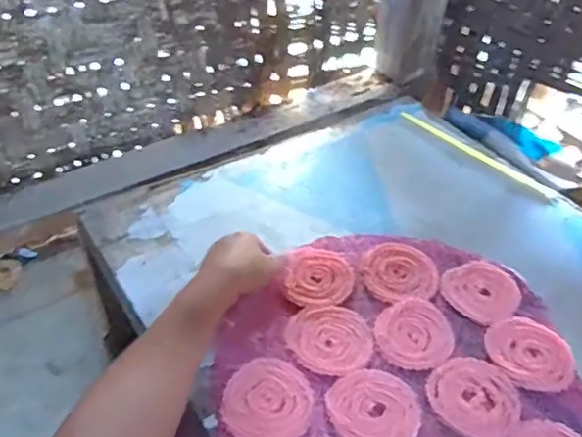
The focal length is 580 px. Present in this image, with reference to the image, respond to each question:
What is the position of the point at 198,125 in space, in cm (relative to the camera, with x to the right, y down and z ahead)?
(-16.2, -16.2, 100.9)

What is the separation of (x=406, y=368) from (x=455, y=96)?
28.20 inches

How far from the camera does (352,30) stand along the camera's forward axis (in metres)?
1.09

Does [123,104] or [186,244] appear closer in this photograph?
[186,244]

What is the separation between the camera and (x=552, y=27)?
0.91 meters

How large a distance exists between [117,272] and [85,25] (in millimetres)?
435

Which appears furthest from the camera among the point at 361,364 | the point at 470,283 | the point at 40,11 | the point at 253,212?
the point at 40,11

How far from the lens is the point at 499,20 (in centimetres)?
97.9

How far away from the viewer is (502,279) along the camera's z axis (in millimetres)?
622

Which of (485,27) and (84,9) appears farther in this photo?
(485,27)

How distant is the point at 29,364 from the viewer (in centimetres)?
90.1

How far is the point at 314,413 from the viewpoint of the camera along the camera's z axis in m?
0.50

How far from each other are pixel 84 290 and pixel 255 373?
0.47m

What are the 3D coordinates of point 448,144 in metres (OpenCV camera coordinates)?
(0.222, -0.104, 0.812)

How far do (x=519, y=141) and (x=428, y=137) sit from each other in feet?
1.02

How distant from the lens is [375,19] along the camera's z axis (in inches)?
42.78

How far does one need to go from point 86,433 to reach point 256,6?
0.77 m

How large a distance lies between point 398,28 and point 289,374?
724 millimetres

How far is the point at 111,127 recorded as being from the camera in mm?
952

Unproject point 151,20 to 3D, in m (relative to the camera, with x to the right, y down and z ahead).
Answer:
(-0.218, -0.310, 0.900)

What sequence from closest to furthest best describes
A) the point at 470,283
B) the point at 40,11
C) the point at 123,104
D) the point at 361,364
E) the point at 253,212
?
the point at 361,364 < the point at 470,283 < the point at 253,212 < the point at 40,11 < the point at 123,104

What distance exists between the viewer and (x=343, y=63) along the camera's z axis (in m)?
1.14

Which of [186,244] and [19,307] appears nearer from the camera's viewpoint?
[186,244]
